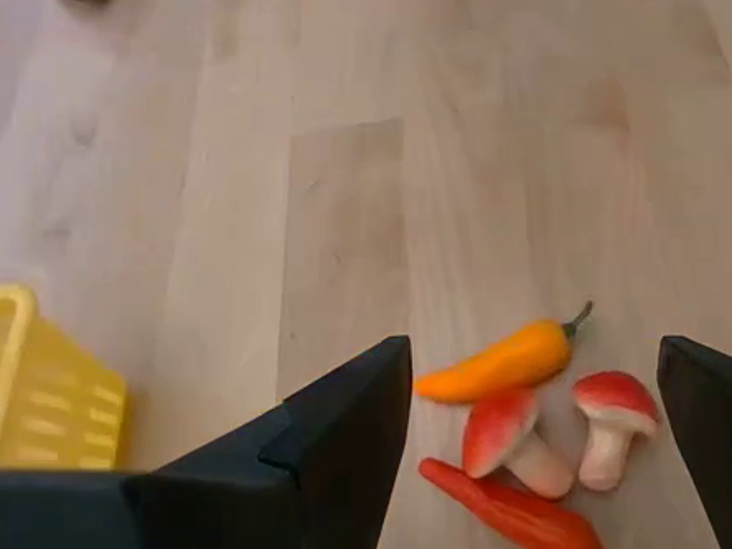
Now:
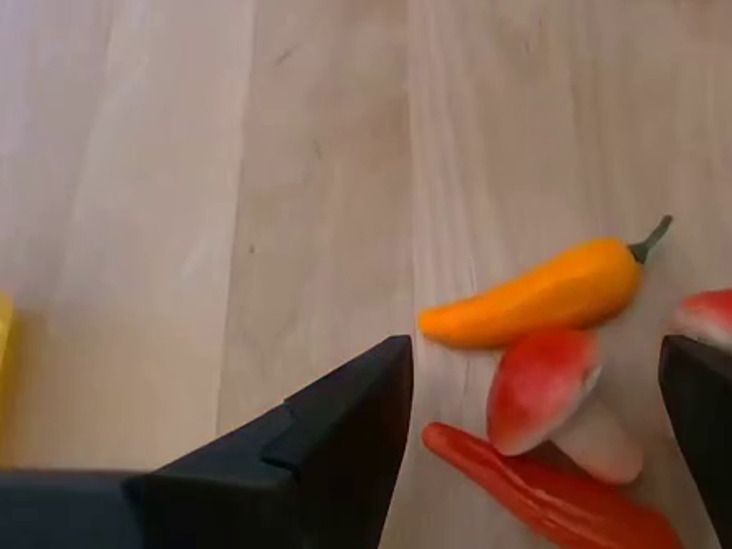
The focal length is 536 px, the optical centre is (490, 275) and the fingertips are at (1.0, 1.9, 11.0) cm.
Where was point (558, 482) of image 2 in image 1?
[511, 496]
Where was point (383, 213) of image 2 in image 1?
[387, 306]
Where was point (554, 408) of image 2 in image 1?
[507, 442]
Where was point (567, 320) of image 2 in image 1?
[516, 382]
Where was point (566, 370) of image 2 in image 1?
[515, 416]
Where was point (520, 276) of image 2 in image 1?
[486, 349]
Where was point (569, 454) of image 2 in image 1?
[518, 475]
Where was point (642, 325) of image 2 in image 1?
[574, 382]
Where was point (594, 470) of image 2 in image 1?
[536, 487]
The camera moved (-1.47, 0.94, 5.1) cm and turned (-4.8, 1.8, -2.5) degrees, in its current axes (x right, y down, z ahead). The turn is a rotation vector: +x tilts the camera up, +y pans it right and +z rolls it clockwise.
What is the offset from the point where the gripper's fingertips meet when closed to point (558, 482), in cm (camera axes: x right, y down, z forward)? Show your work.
In image 1: (511, 496)
Lens distortion: small
With the camera's turn undone = (511, 496) rotated by (4.8, -1.8, 2.5) degrees = (485, 445)
Disparity in x = 485 - 558 = -73 px
Pixels from centre = 485 - 490 = -5 px
Depth = (focal length * move right - pixels from centre * move ahead) / disparity = (536 * (-1.47) - (-5) * 5.1) / (-73) = (-787.92 - (-25.5)) / (-73) = -762.42 / (-73) = 10.4 cm
Right of the camera = (x - centre x) * depth / focal length = (558 - 490) * 10.4 / 536 = 1.3 cm
Down from the camera = (y - centre y) * depth / focal length = (482 - 275) * 10.4 / 536 = 4.0 cm
Offset = (right, down, depth) - fingertips = (1.3, 4.0, 10.4) - (1.0, 1.9, 11.0) = (0.3, 2.1, -0.6) cm
Is that point where the fingertips would close? no
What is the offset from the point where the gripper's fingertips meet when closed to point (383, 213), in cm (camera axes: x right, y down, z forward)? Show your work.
In image 1: (387, 306)
Lens distortion: small
With the camera's turn undone = (387, 306) rotated by (4.8, -1.8, 2.5) degrees = (369, 256)
Disparity in y = 256 - 213 = 43 px
Pixels from centre = 256 - 275 = -19 px
Depth = (focal length * move down - pixels from centre * move ahead) / disparity = (536 * 0.94 - (-19) * 5.1) / 43 = (503.84 - (-96.9)) / 43 = 600.74 / 43 = 14.0 cm
Right of the camera = (x - centre x) * depth / focal length = (383 - 490) * 14.0 / 536 = -2.8 cm
Down from the camera = (y - centre y) * depth / focal length = (213 - 275) * 14.0 / 536 = -1.6 cm
Offset = (right, down, depth) - fingertips = (-2.8, -1.6, 14.0) - (1.0, 1.9, 11.0) = (-3.8, -3.5, 3.0) cm
Is that point where the fingertips would close? no
